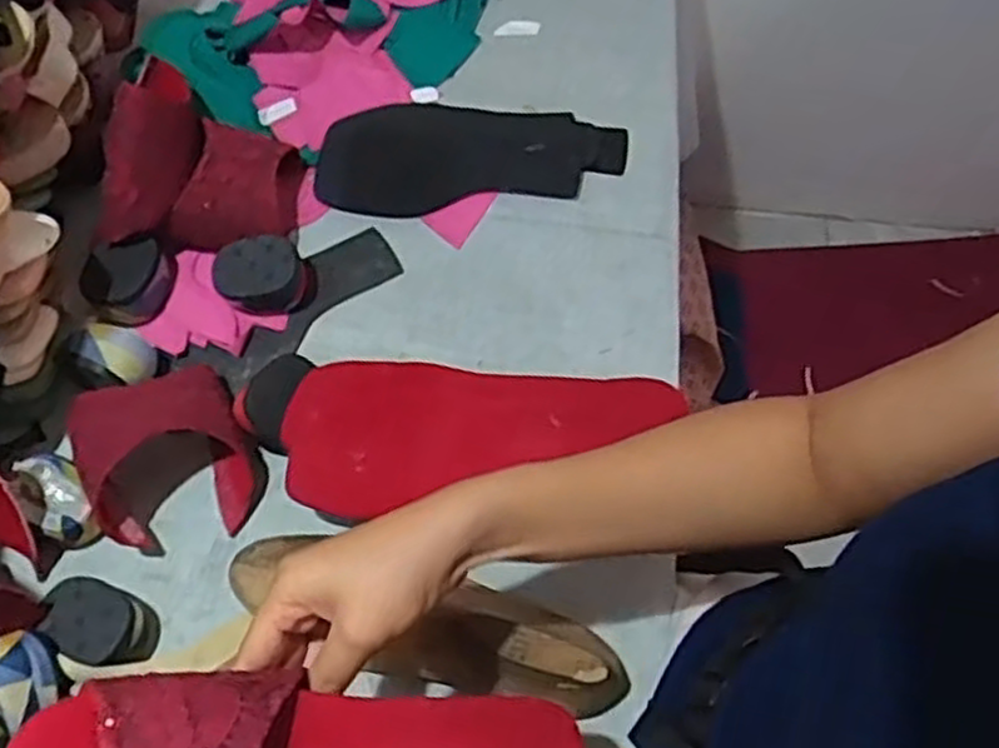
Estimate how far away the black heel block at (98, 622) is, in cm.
54.7
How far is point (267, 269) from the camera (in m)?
0.631
